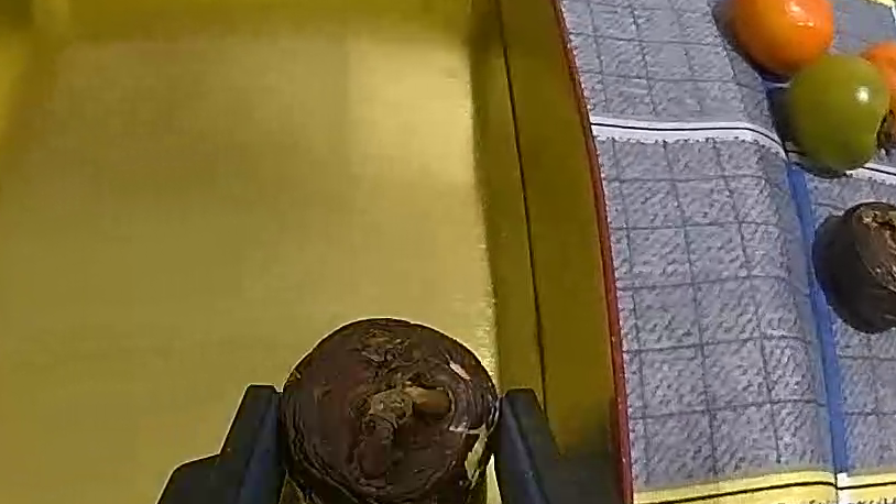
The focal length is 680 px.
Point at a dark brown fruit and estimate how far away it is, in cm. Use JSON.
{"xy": [386, 409], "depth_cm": 10.6}
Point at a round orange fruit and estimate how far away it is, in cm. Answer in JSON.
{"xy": [778, 12], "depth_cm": 19.1}
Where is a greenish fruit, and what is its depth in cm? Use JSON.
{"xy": [839, 101], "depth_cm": 17.0}
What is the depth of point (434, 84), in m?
0.196
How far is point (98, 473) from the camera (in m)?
0.137
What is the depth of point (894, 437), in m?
0.148
